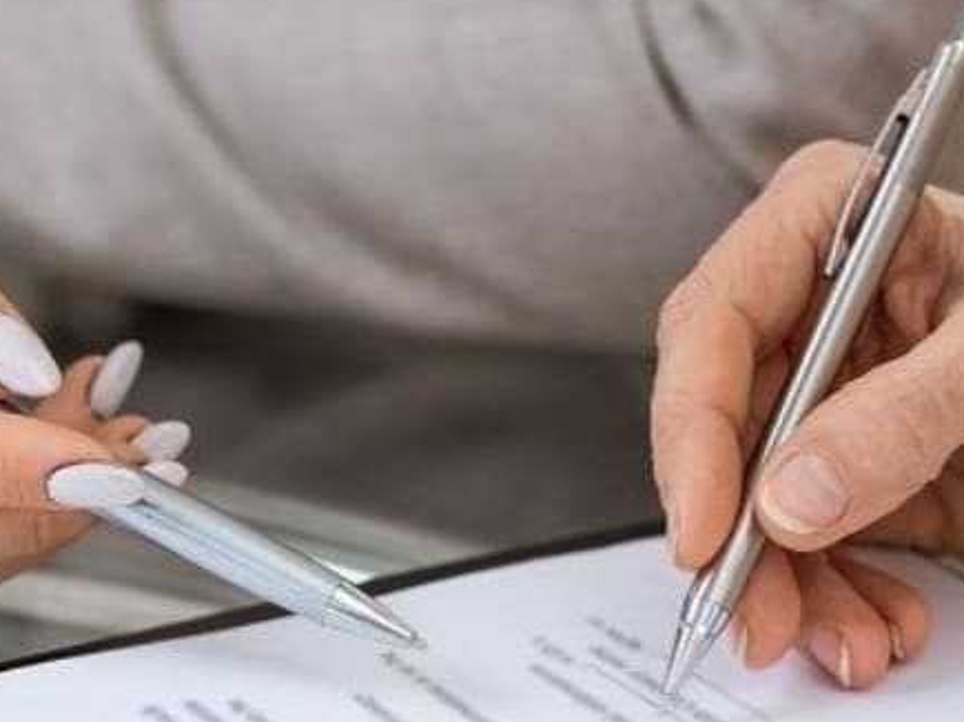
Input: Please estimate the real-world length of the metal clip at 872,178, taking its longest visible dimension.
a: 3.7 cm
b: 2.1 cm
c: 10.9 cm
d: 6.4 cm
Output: a: 3.7 cm
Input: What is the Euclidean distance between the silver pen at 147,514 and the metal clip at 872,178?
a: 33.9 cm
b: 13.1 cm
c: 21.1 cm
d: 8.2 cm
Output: b: 13.1 cm
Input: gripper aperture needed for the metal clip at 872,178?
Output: 0.4 cm
